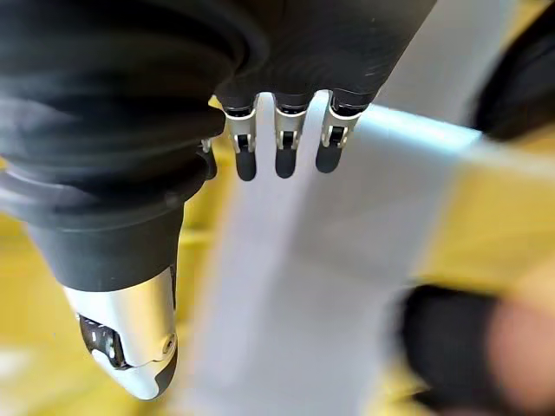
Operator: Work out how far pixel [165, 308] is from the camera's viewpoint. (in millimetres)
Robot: 78 mm
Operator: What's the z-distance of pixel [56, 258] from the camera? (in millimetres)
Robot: 60 mm
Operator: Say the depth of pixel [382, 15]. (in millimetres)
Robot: 65 mm
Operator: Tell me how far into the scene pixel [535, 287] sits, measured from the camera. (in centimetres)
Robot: 19.6 cm
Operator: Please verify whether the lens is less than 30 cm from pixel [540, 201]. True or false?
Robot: true
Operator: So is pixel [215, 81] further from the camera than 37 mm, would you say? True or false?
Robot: true
